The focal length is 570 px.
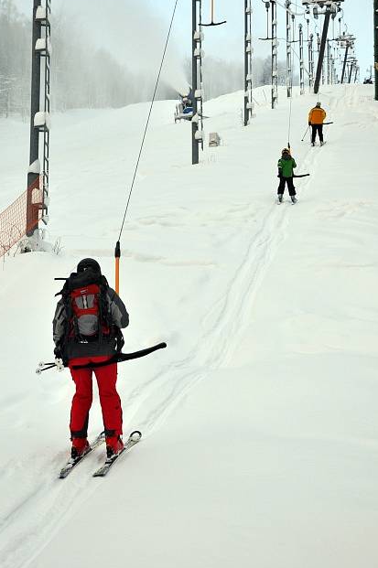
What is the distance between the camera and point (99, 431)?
5.55 meters

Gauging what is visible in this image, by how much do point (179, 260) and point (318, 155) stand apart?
12.3m

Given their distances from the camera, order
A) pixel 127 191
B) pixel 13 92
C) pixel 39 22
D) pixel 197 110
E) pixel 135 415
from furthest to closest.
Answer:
pixel 13 92 → pixel 197 110 → pixel 127 191 → pixel 39 22 → pixel 135 415

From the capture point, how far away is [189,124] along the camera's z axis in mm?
32946

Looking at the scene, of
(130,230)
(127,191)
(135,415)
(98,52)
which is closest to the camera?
(135,415)

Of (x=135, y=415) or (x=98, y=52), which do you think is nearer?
(x=135, y=415)

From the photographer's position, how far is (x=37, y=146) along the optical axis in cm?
1025

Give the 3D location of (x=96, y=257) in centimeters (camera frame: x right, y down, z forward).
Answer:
(-174, -50, 1074)

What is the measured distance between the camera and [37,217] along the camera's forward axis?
10.2 meters

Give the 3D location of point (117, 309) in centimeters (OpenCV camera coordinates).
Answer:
(-60, 21, 479)

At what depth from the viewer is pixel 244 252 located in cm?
1159

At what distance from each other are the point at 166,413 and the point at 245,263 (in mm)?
5651

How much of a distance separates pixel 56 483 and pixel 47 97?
7775mm

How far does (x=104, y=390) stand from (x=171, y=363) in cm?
234

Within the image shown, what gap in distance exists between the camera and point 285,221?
13637 mm

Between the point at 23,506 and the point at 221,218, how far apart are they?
10339mm

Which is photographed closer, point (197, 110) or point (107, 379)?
point (107, 379)

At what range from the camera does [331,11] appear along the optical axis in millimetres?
36377

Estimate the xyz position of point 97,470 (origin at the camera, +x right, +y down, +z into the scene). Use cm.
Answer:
(-74, 150, 462)

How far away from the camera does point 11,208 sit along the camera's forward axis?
45.3 feet

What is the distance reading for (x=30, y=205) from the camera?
1014 centimetres

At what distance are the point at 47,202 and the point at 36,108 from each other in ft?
5.63
